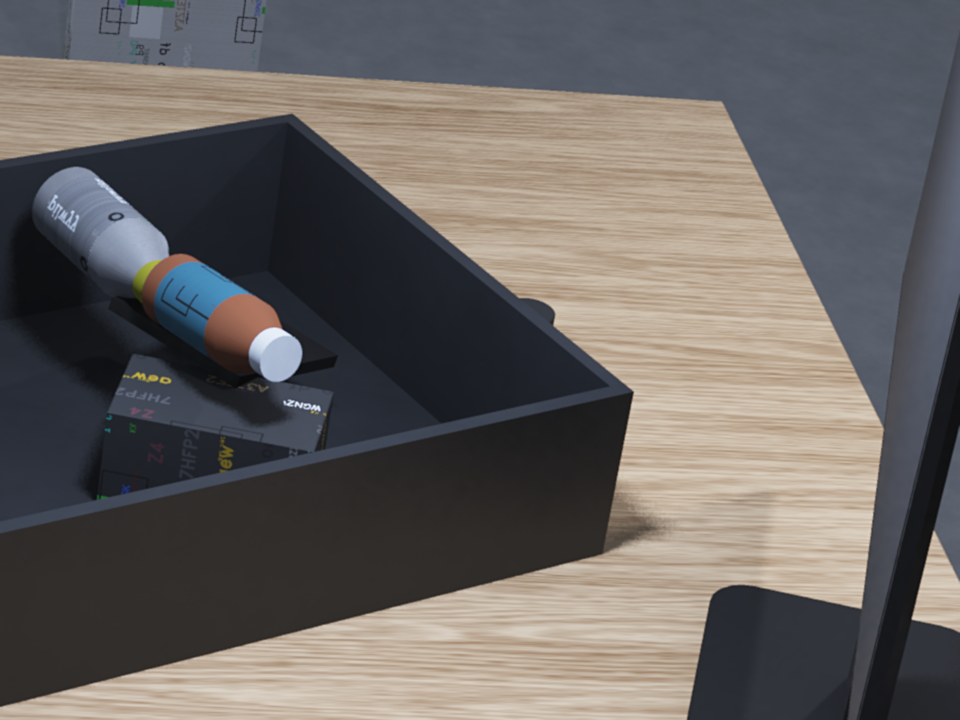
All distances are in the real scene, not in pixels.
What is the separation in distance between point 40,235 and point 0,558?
0.459 metres

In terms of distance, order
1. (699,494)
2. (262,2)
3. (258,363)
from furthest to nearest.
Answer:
(262,2) → (699,494) → (258,363)

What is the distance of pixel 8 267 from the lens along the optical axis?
7.895ft

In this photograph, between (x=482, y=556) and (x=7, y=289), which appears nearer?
(x=482, y=556)

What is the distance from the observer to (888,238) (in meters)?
4.688

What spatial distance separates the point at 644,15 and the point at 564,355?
2986 mm

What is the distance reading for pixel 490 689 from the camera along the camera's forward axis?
213.6 cm

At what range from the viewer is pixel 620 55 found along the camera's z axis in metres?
5.067

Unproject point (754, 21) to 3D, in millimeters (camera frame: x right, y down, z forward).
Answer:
(398, -491, 5243)

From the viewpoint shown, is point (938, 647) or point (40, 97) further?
point (40, 97)

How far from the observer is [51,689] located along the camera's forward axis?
206.4 cm

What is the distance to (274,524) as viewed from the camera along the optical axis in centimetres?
210.3

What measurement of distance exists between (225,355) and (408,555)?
0.167m

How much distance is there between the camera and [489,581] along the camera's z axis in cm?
223.6

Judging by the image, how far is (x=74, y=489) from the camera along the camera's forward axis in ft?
7.396

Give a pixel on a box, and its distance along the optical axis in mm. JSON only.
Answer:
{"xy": [202, 425], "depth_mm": 2214}

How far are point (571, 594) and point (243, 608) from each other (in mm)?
228

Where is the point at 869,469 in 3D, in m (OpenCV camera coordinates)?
(0.262, 0.074, 2.430)
